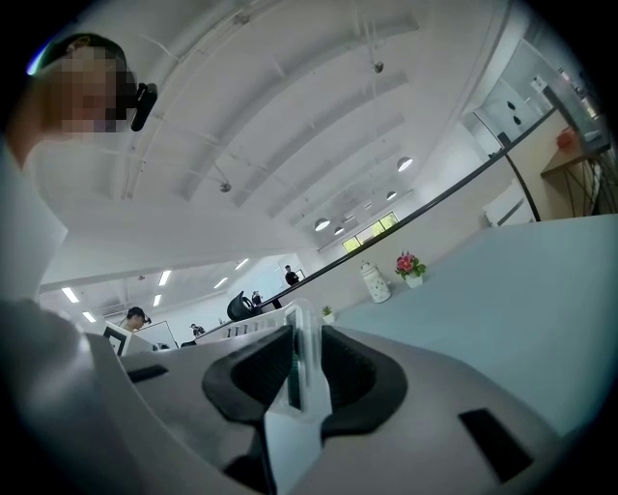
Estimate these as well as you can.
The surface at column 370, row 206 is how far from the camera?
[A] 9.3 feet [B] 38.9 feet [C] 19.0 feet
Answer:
C
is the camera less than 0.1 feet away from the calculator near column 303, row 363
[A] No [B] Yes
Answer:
A
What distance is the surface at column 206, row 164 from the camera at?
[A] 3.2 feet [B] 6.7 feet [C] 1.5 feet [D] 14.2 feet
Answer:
B
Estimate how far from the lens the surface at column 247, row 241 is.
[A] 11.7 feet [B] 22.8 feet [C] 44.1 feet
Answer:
A
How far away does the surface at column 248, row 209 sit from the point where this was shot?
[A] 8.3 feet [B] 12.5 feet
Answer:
B
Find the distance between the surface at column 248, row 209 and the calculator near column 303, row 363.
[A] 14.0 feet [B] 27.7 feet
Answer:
A
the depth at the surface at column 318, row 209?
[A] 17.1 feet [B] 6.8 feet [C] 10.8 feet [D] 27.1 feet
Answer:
A
